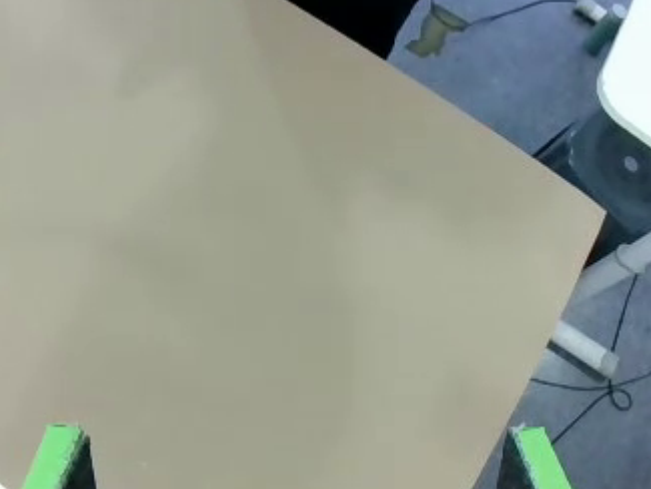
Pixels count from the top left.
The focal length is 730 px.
Operator: What is the depth value of the point at column 415, row 211?
Robot: From where the picture was taken, the point at column 415, row 211 is about 75.7cm away.
Operator: For this image, determine the depth of the point at column 589, row 163.
Robot: From the viewpoint of this photo, the point at column 589, row 163 is 137.6cm away.
Operator: Could you estimate how far the point at column 549, row 125 is from the camera?
Robot: The point at column 549, row 125 appears at a camera distance of 190.3cm.
Operator: Depth reading at the point at column 411, row 41?
Robot: Seen from the camera, the point at column 411, row 41 lies at a depth of 190.5cm.
Operator: How far into the scene is the point at column 303, row 311, counting from the camera?
Robot: The point at column 303, row 311 appears at a camera distance of 70.0cm.
Operator: How far into the scene is the point at column 287, row 229, counting from the camera?
Robot: The depth at the point at column 287, row 229 is 72.4cm.
